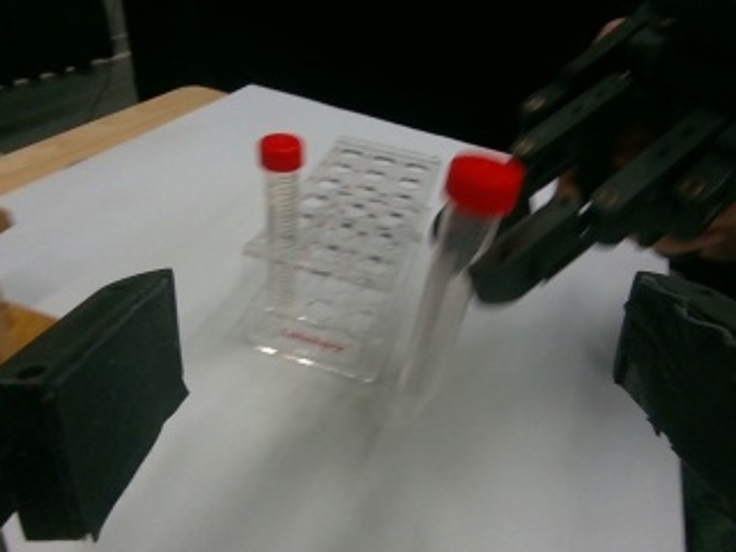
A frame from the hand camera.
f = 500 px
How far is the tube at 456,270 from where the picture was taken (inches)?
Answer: Somewhere near 6 in.
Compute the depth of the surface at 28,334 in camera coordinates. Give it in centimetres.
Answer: Roughly 26 cm from the viewpoint.
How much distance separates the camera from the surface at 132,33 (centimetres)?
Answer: Estimated at 131 cm.
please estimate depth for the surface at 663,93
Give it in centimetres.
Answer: About 17 cm.
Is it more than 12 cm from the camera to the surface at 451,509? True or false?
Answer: True.
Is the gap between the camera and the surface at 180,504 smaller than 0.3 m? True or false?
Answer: True.
